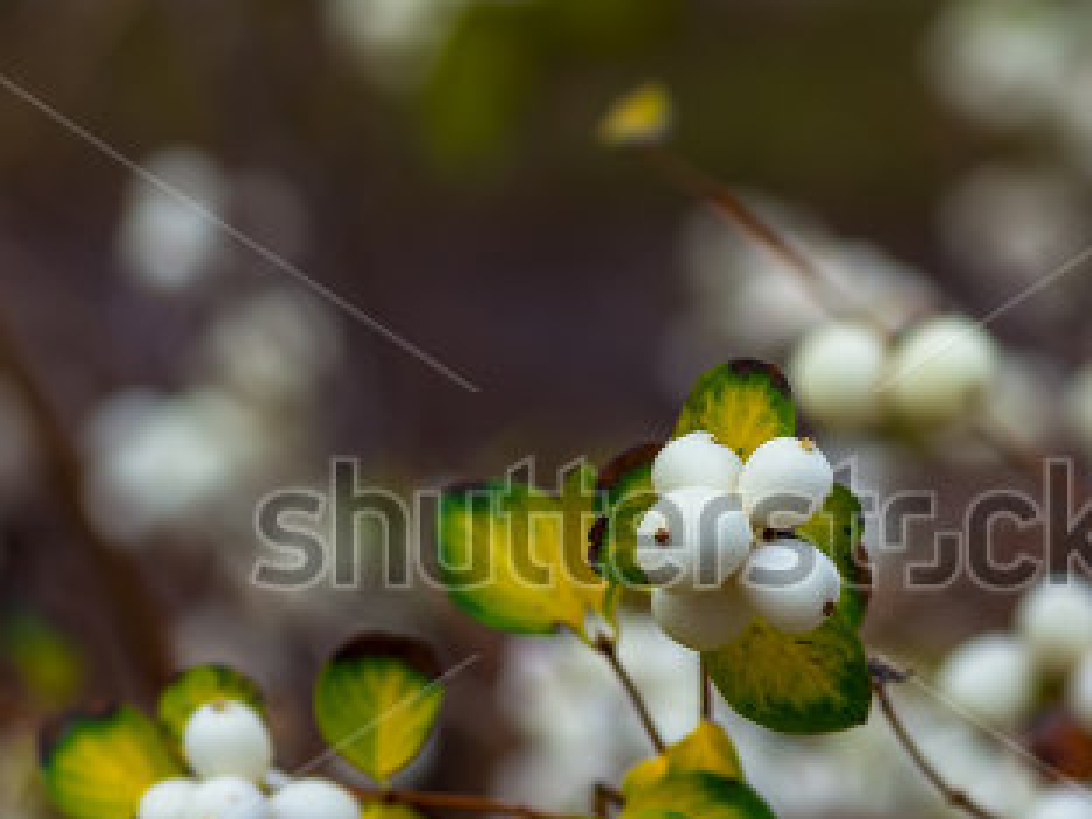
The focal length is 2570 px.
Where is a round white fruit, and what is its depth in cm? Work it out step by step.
Pixel: (694, 540)
Edges: (638, 561), (743, 519)
Size in pixels = sqrt((743 - 638)^2 + (561 - 519)^2) = 113 px
Physical size: about 1.1 cm
Distance = focal length * physical size / size in pixels = 2570 * 1.1 / 113 = 25.0 cm
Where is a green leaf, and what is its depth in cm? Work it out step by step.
Pixel: (519, 554)
Edges: (442, 512), (607, 603)
Size in pixels = sqrt((607 - 442)^2 + (603 - 512)^2) = 188 px
Physical size: about 2.0 cm
Distance = focal length * physical size / size in pixels = 2570 * 2.0 / 188 = 27.3 cm
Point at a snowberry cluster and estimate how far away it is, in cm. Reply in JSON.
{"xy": [246, 803], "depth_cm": 27.5}
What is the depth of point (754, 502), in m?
0.249
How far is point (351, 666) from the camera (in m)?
0.282
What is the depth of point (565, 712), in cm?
44.5
